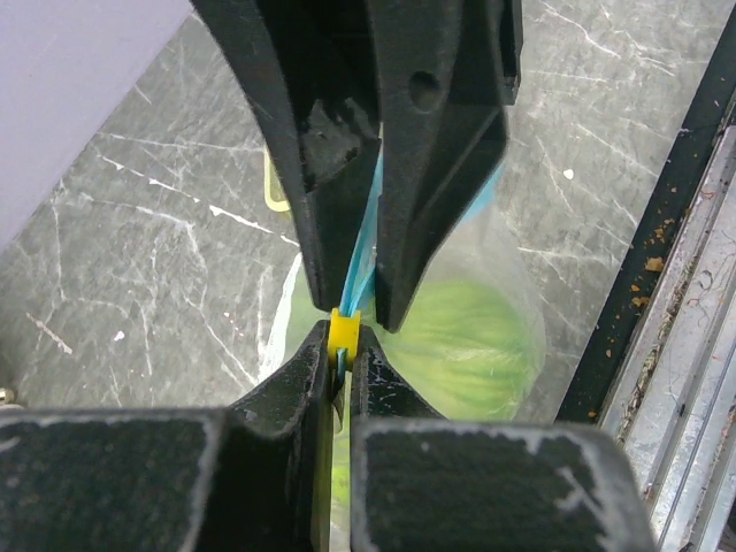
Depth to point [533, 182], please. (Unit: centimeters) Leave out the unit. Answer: 43.4
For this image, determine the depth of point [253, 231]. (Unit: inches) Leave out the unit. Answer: 19.9
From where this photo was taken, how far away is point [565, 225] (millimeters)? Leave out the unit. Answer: 409
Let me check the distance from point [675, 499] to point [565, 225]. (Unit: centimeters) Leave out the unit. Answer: 22.8
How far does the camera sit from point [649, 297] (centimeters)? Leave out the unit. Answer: 38.2
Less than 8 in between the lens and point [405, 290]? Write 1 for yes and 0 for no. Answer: 1
